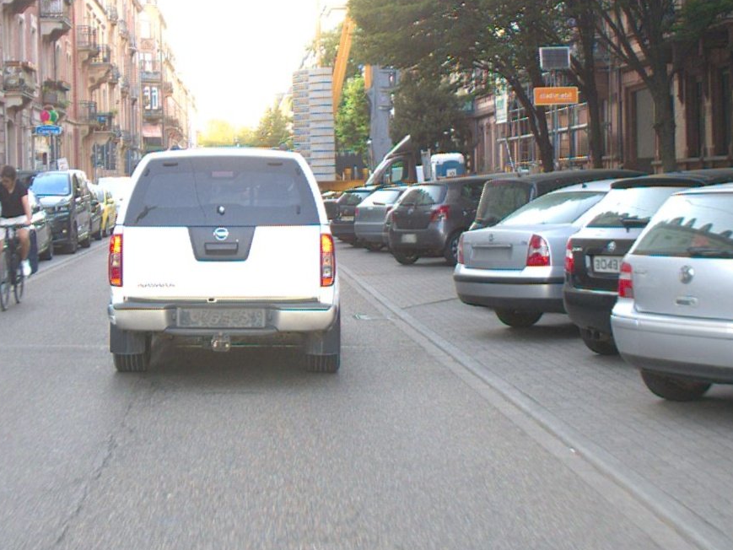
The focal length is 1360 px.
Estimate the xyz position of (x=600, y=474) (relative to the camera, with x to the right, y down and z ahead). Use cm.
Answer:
(121, 99, 736)

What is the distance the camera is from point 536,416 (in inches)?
362

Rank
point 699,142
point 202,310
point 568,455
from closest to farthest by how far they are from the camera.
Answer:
point 568,455
point 202,310
point 699,142

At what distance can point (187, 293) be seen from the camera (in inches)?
395

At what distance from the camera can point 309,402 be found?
375 inches

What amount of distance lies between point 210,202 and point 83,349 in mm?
2382

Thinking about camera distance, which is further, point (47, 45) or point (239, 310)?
point (47, 45)

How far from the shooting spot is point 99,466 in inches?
287

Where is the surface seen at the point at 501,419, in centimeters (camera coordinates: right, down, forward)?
(86, 88, 895)

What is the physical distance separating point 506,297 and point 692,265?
16.2 ft

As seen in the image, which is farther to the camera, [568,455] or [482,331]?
[482,331]

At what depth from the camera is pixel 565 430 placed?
8515 mm

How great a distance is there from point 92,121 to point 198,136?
57705 mm

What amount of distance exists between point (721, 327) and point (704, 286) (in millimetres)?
310

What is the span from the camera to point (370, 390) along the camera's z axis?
1026cm

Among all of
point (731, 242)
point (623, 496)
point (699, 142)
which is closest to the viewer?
point (623, 496)

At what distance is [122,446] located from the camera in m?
7.96

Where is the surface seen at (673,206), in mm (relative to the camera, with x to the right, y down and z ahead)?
(2016, -442, 9201)

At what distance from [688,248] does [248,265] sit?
314 cm

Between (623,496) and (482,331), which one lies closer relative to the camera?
(623,496)

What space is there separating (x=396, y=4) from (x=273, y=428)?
26.2 m

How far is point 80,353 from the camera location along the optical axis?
12283mm

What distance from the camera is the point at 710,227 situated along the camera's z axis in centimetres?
869
